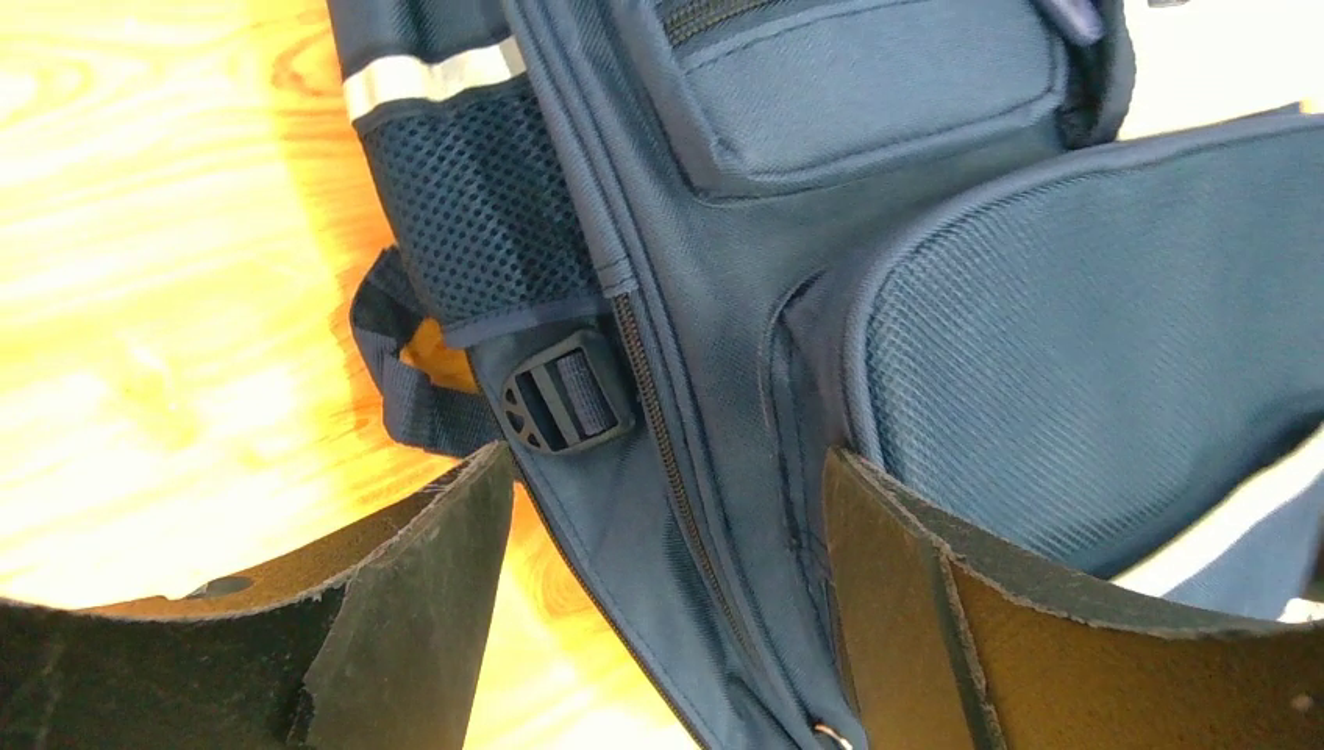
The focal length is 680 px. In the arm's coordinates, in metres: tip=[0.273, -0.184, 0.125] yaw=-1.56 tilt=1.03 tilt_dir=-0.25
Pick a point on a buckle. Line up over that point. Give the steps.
Buckle: at (559, 405)
Where the gripper would land: (542, 451)
Offset right in the image ≈ -0.016 m, after correcting for the viewing angle (in raw pixels, the point is right of the landing spot)
Offset up in the image ≈ 0.013 m
Image right, in the arm's axes = (cos(yaw), sin(yaw)) = (cos(-1.56), sin(-1.56)) = (0.011, -1.000)
Image up, in the arm's axes = (-sin(yaw), cos(yaw)) = (1.000, 0.011)
Move = offset right × image right + offset up × image up = -0.016 × (0.011, -1.000) + 0.013 × (1.000, 0.011) = (0.013, 0.016) m
New position = tip + move = (0.273, -0.184) + (0.013, 0.016) = (0.286, -0.168) m
Length of the move = √(0.013² + 0.016²) = 0.021 m
Lined up to begin with (within 0.02 m)? 0.021 ≥ 0.02, so no
